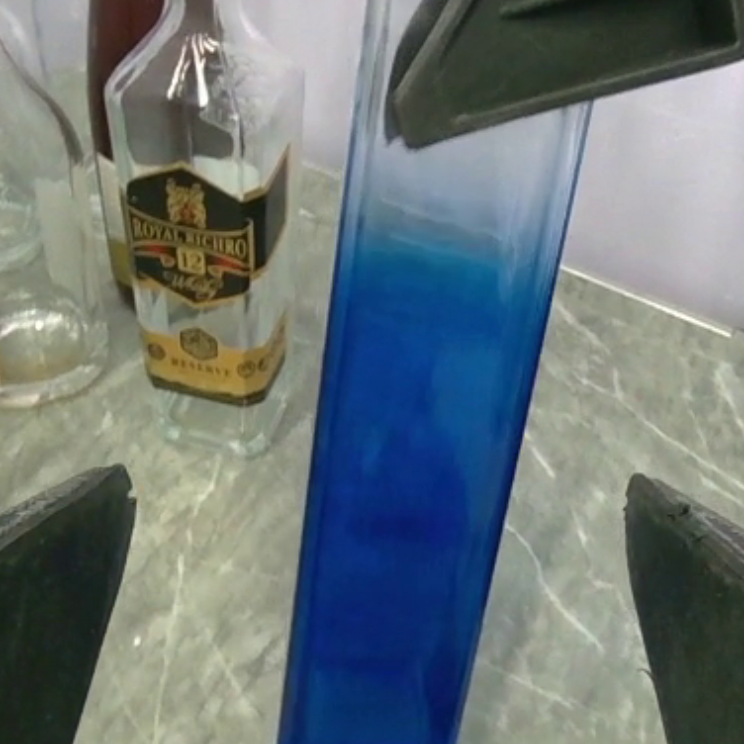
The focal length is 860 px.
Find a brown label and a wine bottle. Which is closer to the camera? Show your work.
Brown label: at (194, 367), depth ≈ 40.7 cm
Wine bottle: at (206, 88), depth ≈ 31.9 cm
Comparison: 31.9 < 40.7
Answer: wine bottle
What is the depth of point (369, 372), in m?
0.23
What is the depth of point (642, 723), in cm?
36.2
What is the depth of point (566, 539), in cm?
43.2
